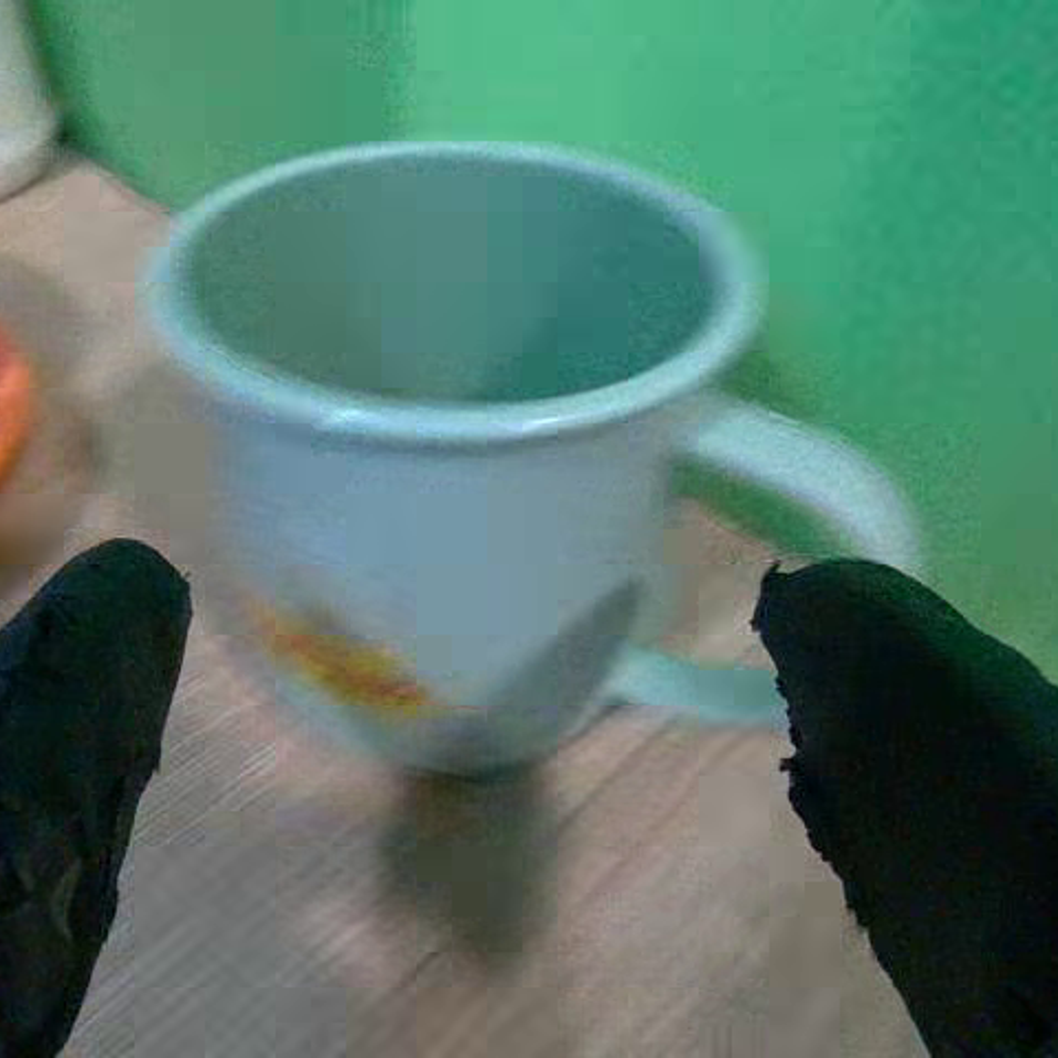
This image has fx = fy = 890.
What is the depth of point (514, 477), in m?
0.11
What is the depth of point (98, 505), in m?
0.20
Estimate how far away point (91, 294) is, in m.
0.27
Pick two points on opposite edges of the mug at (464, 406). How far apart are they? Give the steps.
True size ≈ 11.6 cm
Edge pixels: (310, 154), (648, 705)
Size in the image = √((648 − 310)² + (705 − 154)²) = 646 px
